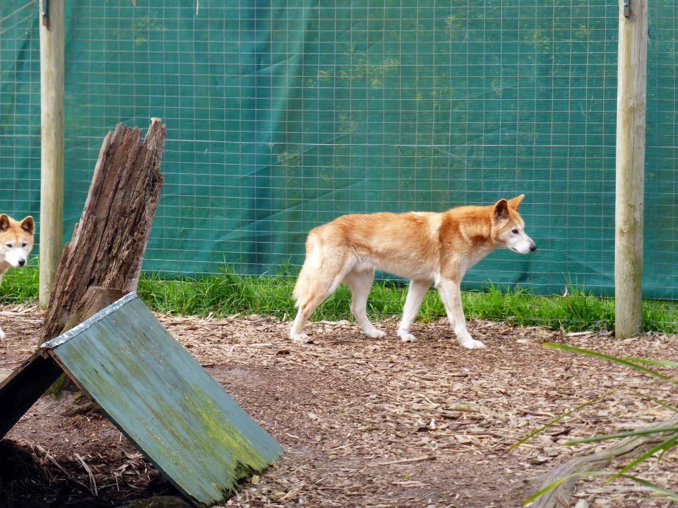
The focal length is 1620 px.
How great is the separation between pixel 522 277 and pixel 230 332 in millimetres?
2885

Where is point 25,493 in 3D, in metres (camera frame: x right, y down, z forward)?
(-1.44, 1.10, 7.43)

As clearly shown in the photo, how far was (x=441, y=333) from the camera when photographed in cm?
1419

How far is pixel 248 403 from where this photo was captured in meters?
9.50

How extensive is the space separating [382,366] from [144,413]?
531cm

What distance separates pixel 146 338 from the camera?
24.2ft

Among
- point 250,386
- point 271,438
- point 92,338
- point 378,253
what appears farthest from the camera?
point 378,253

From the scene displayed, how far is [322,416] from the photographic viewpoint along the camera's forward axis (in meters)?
9.28

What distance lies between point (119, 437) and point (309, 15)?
745 centimetres

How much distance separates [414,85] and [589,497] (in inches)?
347

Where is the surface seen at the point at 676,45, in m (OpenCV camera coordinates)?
(2.87, -1.78, 13.78)

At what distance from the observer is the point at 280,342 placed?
1304cm

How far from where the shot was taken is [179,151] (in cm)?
1545

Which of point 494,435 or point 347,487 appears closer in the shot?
point 347,487

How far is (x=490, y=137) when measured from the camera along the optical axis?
576 inches

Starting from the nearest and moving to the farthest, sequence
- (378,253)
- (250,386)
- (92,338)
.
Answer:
(92,338) < (250,386) < (378,253)

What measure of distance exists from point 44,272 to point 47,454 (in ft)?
22.7

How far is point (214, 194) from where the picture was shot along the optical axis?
15.4 metres

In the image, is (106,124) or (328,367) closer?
(328,367)

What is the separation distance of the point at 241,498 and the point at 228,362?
15.2ft

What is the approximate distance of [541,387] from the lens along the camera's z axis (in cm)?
1045

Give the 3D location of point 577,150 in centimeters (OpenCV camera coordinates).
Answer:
(212, -92, 1439)

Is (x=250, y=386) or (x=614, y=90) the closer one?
(x=250, y=386)
